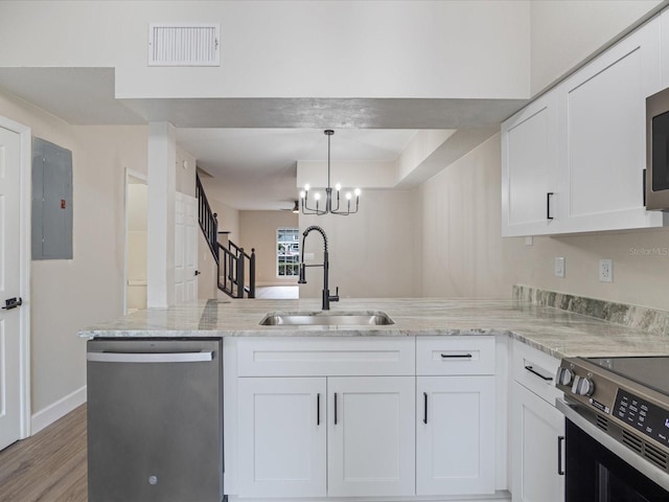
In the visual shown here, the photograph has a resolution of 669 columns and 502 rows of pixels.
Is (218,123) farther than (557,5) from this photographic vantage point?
Yes

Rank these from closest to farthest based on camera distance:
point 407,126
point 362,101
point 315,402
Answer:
point 315,402 → point 362,101 → point 407,126

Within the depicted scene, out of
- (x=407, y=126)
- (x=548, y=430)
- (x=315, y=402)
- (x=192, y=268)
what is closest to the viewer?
(x=548, y=430)

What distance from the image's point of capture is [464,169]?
4.41 metres

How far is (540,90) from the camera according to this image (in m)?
2.11

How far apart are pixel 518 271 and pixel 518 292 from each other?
182 mm

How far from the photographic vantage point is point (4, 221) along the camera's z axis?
2682 mm

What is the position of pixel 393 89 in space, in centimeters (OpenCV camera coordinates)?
(32, -88, 224)

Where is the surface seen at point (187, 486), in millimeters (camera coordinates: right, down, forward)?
(-676, 1084, 1882)

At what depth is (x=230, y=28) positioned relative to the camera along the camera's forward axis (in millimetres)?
2213

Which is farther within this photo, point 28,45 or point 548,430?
point 28,45

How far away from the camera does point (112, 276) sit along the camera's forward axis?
4008 mm

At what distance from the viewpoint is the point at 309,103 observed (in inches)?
91.4

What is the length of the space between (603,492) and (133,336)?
1875 millimetres

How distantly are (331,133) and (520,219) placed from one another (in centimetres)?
315

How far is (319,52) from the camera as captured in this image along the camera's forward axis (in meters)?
2.22

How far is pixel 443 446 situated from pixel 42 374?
2.97 m

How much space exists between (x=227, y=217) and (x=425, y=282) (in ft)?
27.4

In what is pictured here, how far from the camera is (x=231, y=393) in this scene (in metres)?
1.94

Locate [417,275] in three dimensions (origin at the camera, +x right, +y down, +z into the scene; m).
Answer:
(1.39, 0.41, 6.86)

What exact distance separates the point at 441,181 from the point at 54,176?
4.20m

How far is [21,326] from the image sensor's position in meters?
2.85

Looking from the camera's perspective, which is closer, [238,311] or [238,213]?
[238,311]
